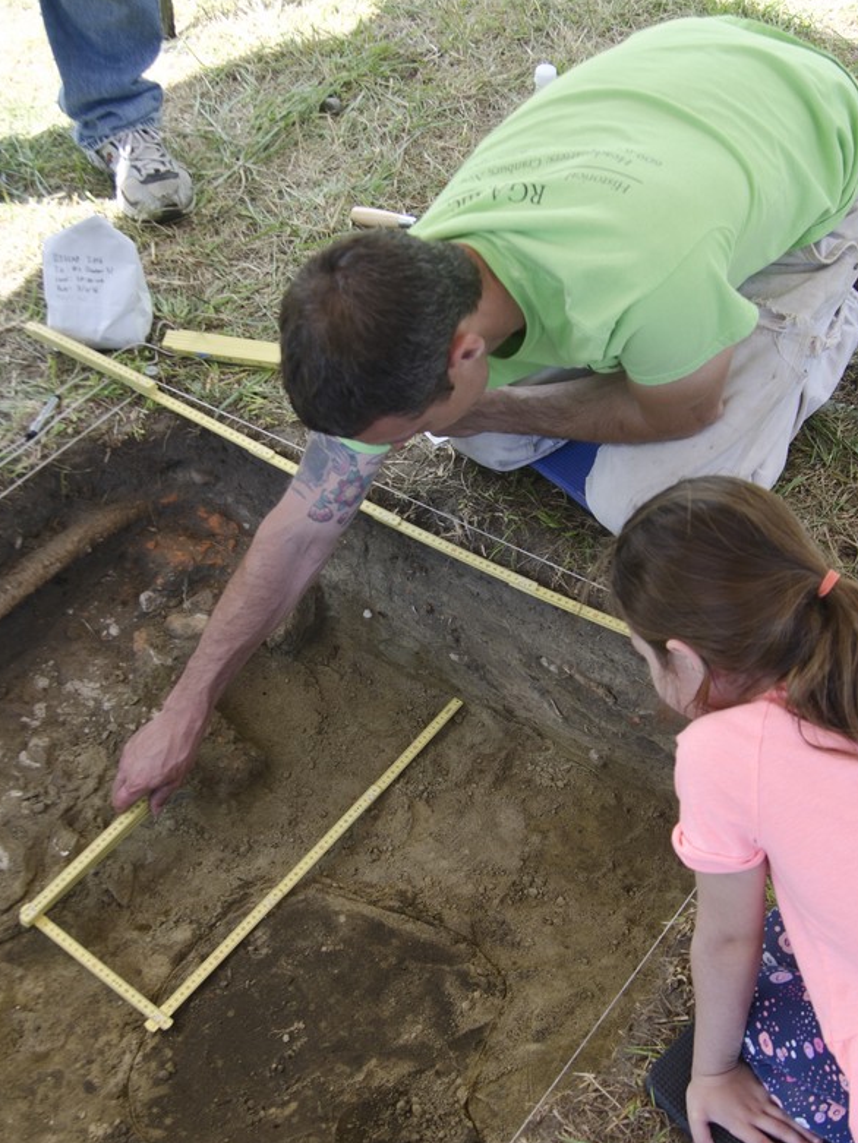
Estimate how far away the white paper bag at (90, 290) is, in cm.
285.2
